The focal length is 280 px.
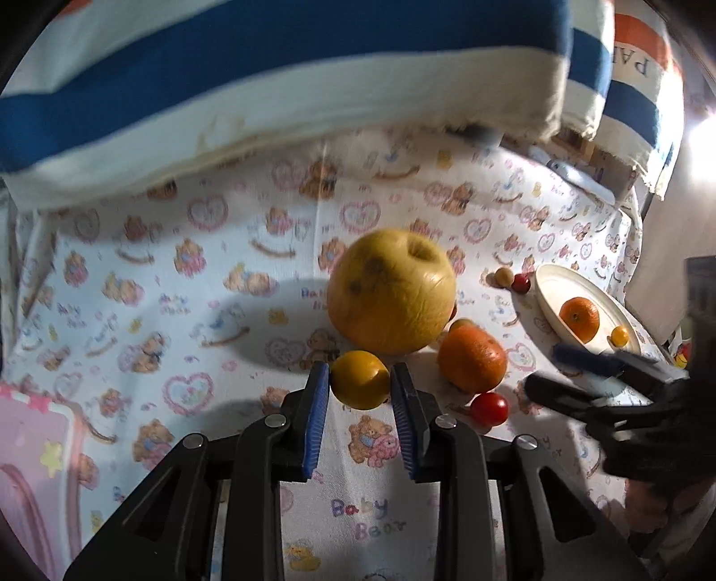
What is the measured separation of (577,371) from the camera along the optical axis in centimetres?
20.4

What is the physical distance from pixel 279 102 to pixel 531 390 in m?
0.202

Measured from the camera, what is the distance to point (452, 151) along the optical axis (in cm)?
20.4

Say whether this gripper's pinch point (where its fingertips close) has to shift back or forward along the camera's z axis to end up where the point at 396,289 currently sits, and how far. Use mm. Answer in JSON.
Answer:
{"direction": "forward", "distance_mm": 22}

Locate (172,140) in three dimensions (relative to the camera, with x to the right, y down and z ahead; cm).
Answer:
(-9.6, -8.3, 10.2)

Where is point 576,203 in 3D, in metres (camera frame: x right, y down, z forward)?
(0.294, -0.129, 0.265)

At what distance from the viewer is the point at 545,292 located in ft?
0.923

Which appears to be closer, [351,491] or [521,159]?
[351,491]

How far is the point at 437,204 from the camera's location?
0.240 meters

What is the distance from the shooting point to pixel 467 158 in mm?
210

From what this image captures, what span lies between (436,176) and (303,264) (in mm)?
142

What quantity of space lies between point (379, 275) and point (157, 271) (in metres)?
0.194

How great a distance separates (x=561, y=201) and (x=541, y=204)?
4.1 centimetres

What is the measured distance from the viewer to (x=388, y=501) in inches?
4.60

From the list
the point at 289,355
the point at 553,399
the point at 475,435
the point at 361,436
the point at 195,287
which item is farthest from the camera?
the point at 195,287

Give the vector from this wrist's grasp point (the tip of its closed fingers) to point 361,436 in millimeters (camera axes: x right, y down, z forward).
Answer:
(3, 45, 15)

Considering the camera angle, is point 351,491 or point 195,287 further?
point 195,287

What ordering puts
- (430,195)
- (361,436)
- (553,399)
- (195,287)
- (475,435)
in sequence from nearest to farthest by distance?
(475,435) < (553,399) < (361,436) < (195,287) < (430,195)

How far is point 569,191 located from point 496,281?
0.540 feet

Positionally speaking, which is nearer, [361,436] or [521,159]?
[361,436]

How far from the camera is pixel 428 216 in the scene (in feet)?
0.813

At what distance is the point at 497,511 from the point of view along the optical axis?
0.331 ft

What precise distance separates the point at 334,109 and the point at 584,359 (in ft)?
0.768

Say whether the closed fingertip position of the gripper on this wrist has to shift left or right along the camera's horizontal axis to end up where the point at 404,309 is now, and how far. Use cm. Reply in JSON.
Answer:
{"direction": "right", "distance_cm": 2.7}

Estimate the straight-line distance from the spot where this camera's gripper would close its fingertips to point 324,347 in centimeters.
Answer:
6.6

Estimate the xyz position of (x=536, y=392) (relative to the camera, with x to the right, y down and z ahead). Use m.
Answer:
(0.098, 0.051, 0.121)

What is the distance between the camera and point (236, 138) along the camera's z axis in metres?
0.114
